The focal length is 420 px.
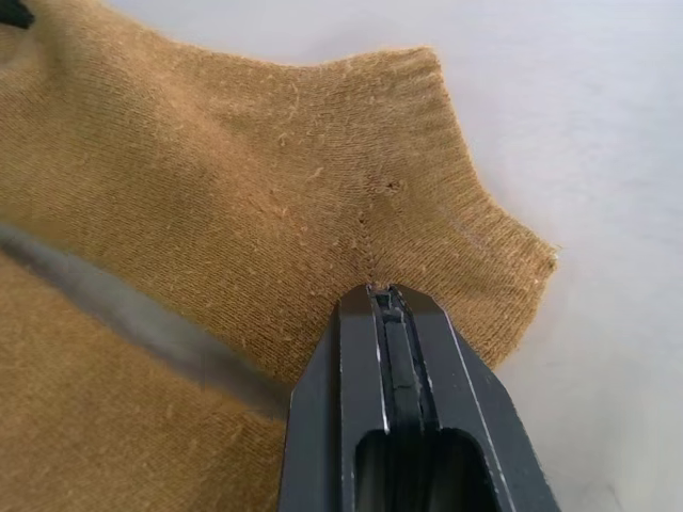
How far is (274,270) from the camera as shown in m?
0.096

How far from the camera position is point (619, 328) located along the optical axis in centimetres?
10.5

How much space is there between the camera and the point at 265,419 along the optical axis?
0.281ft

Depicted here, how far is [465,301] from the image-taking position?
9.7cm

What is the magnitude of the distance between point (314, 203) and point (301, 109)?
2.8 centimetres

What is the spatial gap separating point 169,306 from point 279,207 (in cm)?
3.4

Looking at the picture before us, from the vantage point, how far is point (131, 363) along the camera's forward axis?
9.2 centimetres

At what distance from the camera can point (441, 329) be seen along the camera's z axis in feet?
0.237

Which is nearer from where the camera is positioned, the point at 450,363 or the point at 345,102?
the point at 450,363

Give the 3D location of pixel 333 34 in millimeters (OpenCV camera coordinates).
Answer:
(-1, -73, 136)

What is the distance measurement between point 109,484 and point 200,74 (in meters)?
0.102

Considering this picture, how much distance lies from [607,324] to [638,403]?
0.063 feet

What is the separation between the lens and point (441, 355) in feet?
0.218

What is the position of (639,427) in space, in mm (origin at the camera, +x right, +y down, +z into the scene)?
(71, 40, 96)

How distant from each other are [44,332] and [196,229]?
0.042m

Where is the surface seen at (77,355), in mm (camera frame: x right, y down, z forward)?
(-57, 22, 92)

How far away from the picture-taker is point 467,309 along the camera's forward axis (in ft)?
0.315

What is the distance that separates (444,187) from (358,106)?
0.103 ft

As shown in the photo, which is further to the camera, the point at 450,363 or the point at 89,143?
the point at 89,143

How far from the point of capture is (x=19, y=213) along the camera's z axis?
0.354ft

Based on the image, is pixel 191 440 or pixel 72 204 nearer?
pixel 191 440
